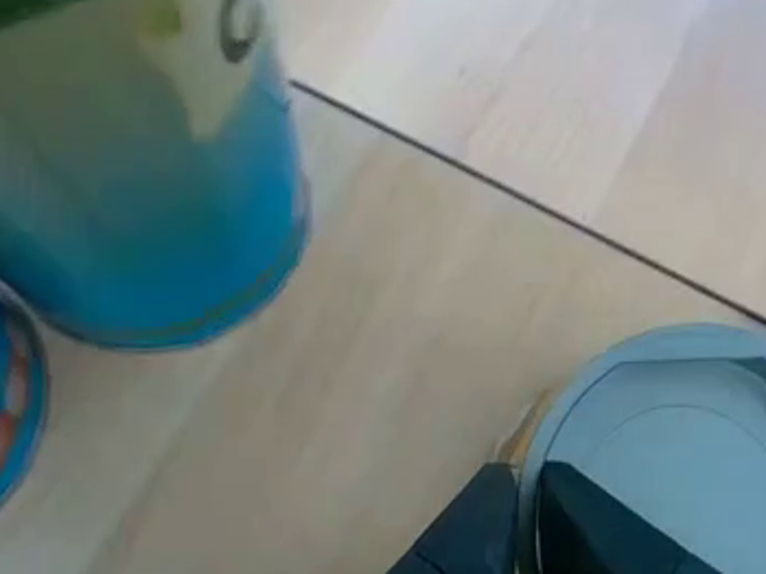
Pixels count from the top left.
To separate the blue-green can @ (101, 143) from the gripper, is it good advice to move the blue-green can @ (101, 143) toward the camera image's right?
no
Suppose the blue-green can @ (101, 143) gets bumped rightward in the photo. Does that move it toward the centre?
yes
